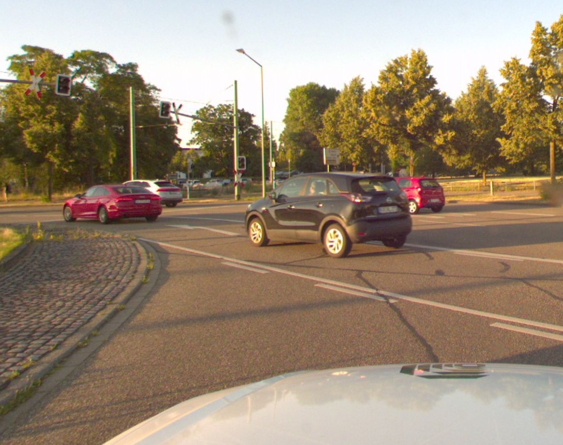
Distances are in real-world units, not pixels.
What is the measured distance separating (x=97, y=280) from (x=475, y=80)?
34929mm

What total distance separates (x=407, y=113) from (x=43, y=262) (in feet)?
77.5

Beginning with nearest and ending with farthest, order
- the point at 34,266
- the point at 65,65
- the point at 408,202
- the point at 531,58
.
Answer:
the point at 408,202
the point at 34,266
the point at 531,58
the point at 65,65

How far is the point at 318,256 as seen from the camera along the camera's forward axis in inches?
400

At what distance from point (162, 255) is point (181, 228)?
6516 mm

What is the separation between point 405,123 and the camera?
31514 mm

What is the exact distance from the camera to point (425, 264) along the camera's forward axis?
8436mm

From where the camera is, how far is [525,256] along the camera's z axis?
347 inches

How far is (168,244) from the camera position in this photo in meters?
13.3

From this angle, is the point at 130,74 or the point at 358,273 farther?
the point at 130,74

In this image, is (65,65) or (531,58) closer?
(531,58)

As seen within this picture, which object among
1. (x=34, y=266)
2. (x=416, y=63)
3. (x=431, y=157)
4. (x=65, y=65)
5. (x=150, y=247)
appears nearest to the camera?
(x=34, y=266)

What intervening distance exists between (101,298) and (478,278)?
480 centimetres

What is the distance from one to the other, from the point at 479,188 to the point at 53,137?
31216mm

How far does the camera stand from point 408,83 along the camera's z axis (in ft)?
104

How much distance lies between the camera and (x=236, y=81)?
39.7m

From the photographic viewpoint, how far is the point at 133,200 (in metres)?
19.8

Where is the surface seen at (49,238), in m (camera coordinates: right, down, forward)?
(-5.31, 0.29, 15.15)

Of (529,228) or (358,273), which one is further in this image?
(529,228)

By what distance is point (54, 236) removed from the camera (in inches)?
597

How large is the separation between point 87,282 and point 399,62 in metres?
28.5

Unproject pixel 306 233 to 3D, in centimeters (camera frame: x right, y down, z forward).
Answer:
(56, 21, 1053)

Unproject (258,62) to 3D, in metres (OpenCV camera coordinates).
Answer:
(-1.41, -11.25, 38.45)
